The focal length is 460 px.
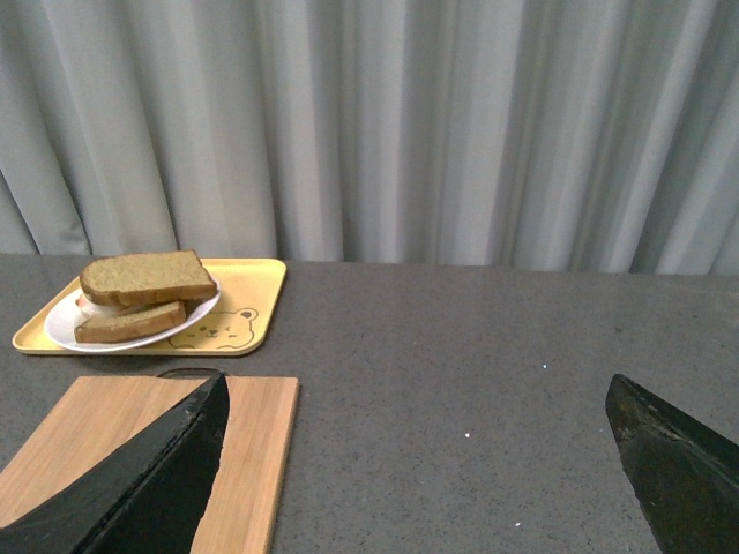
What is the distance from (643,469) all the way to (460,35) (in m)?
0.645

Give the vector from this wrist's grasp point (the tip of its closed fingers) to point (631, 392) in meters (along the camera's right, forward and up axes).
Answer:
(0.045, -0.008, 0.000)

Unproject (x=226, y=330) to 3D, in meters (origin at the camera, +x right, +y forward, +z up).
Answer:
(-0.185, 0.596, -0.062)

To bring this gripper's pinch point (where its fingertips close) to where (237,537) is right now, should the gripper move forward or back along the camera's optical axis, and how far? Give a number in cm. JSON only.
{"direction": "forward", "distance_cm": 24.0}

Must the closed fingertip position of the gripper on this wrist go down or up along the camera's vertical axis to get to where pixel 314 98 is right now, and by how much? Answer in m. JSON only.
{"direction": "up", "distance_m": 0.279}

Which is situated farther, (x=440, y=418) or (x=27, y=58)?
(x=27, y=58)

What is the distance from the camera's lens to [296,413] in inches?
18.55

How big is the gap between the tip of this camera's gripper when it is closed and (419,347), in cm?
47.2

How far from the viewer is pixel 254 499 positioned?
35.9 centimetres

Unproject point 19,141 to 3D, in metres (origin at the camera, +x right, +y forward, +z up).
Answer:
(-0.509, 0.661, 0.206)

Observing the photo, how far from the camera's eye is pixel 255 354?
0.556 metres

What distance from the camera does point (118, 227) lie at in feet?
2.376

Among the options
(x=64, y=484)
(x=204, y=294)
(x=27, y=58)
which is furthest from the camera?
(x=27, y=58)

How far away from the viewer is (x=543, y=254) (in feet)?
2.463

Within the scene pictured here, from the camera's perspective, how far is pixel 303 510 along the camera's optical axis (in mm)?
377

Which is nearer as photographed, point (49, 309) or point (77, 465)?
point (77, 465)

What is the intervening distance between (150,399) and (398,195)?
442 millimetres

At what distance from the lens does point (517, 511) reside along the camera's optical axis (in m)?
0.375

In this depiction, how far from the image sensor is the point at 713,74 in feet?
1.999

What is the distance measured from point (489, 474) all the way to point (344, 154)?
502mm

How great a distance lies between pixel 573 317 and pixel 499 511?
0.329m

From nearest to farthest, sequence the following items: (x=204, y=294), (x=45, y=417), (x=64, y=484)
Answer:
(x=64, y=484)
(x=45, y=417)
(x=204, y=294)

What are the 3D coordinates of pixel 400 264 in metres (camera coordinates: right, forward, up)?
(0.050, 0.758, 0.029)

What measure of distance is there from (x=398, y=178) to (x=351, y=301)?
0.202 m

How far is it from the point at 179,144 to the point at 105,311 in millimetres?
270

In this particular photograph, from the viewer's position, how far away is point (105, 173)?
0.672 meters
